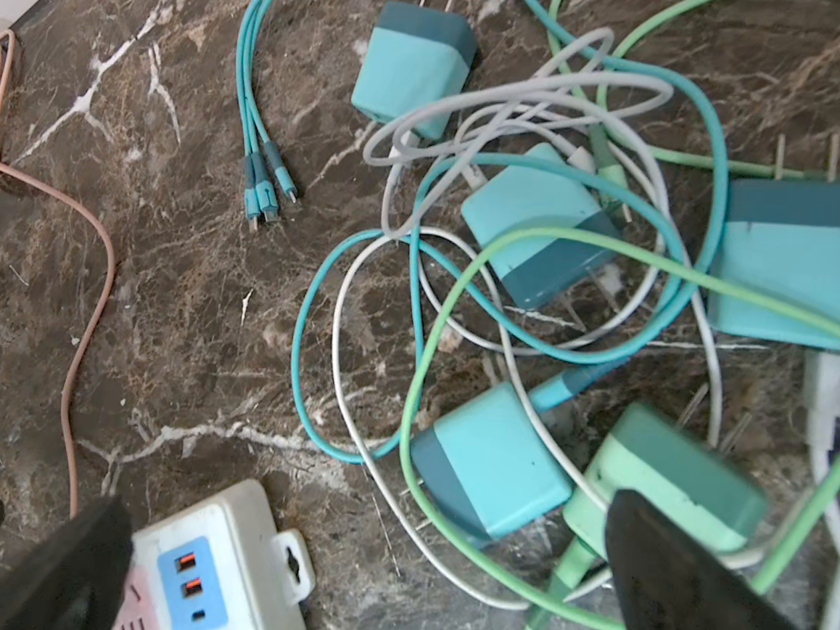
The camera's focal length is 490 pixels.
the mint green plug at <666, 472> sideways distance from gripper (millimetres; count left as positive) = -91
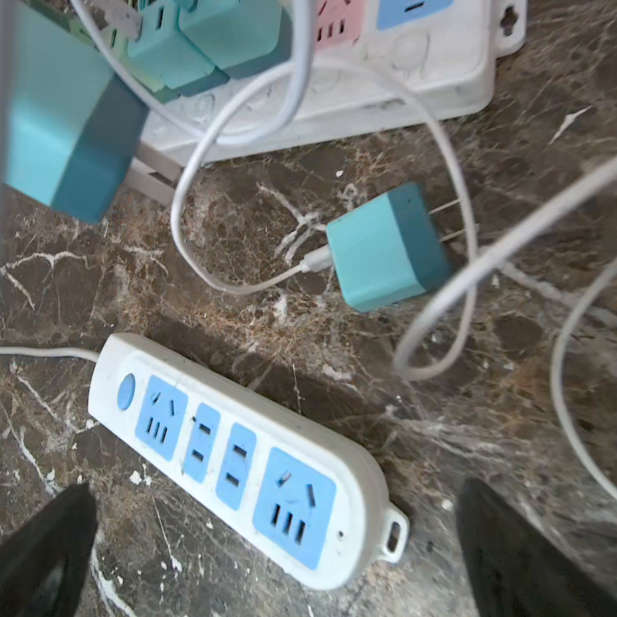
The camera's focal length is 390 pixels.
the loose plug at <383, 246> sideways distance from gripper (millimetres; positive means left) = -42
